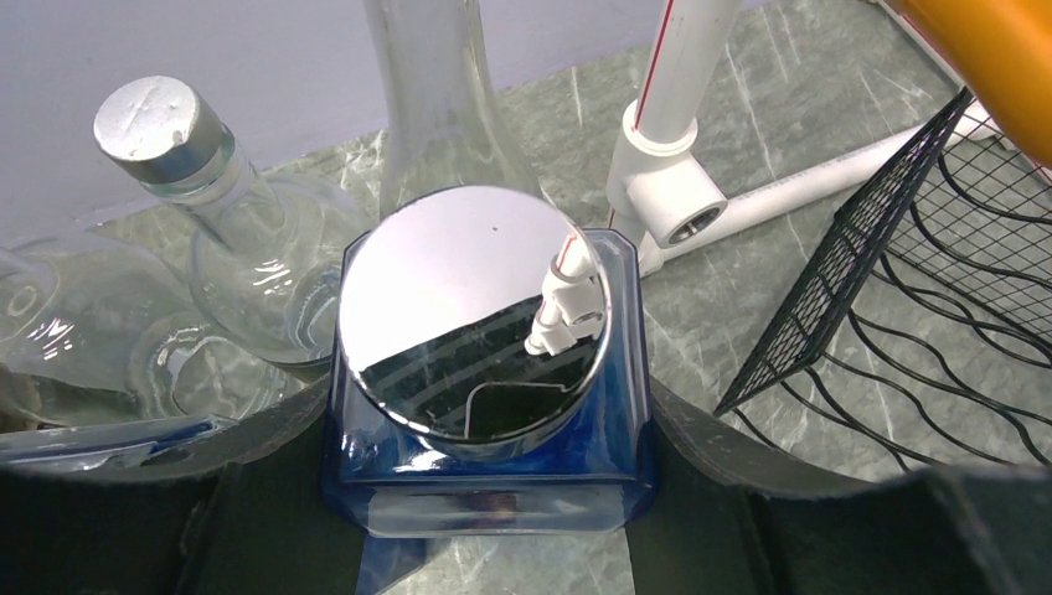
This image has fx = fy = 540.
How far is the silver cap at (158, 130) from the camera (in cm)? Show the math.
Actual size: about 3.4 cm
Endpoints: (117, 89), (198, 170)
Apparent size = sqrt((198 - 117)^2 + (170 - 89)^2) = 115 px
Distance = focal length * actual size / apparent size = 540 * 3.4 / 115 = 16.0 cm
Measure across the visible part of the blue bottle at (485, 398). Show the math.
Actual size: about 7.1 cm
Endpoints: (478, 187), (491, 533)
Apparent size = sqrt((491 - 478)^2 + (533 - 187)^2) = 346 px
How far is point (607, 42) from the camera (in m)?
0.470
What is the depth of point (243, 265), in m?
0.231
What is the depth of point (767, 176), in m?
0.436
